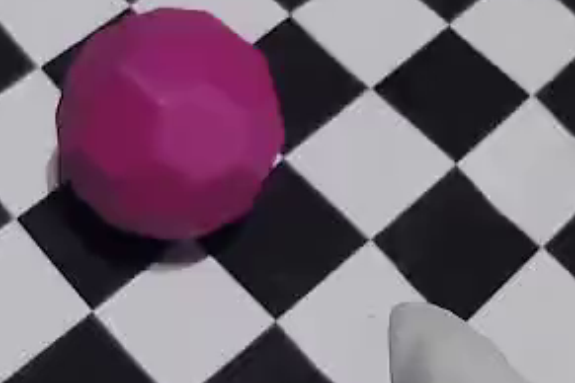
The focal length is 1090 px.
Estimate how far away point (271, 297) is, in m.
0.166
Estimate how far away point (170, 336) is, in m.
0.162
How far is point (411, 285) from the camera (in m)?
0.168
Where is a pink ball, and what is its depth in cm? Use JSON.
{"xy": [170, 121], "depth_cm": 14.5}
